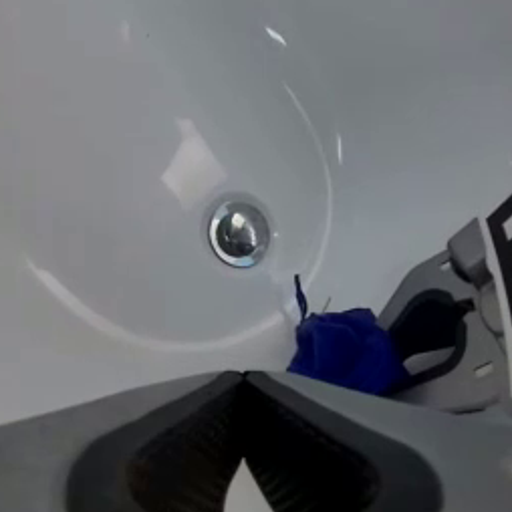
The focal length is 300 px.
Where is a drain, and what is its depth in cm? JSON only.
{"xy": [238, 224], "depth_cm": 31.2}
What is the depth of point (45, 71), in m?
0.244
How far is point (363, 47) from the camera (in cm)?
29.5
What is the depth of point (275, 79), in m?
0.323
